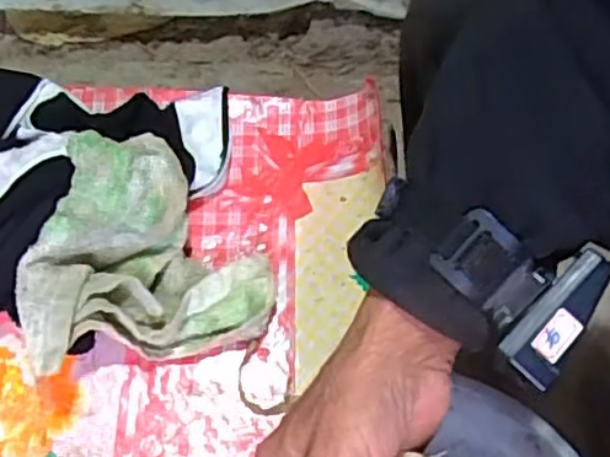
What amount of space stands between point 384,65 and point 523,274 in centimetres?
65.9

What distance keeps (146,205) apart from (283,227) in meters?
0.099

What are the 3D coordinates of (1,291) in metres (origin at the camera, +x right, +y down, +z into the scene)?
(-0.178, 0.037, 0.436)

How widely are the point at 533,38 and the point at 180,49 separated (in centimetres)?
68.6

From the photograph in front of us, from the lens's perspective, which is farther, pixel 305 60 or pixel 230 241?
pixel 305 60

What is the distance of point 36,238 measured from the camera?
0.432 metres

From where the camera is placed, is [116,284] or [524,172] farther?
[116,284]

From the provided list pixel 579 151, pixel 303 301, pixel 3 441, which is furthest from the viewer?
pixel 303 301

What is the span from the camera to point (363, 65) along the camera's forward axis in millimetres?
965

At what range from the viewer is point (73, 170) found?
41.9cm

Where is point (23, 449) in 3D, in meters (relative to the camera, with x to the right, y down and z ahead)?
(-0.160, 0.125, 0.423)

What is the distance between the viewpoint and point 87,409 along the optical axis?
435 mm

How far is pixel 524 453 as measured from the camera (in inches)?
21.21

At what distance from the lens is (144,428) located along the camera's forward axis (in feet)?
1.419

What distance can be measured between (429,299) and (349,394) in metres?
0.057

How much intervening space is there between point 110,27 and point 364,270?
71.8 cm

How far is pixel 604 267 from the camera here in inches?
14.08

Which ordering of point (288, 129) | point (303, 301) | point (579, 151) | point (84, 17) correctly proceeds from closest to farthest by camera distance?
point (579, 151) < point (303, 301) < point (288, 129) < point (84, 17)

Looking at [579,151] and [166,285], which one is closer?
[579,151]

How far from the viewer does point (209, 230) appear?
495 mm

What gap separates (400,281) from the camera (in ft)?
1.103

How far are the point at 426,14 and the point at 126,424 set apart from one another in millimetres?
292

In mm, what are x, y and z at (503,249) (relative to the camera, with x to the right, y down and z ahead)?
(90, 10, 340)
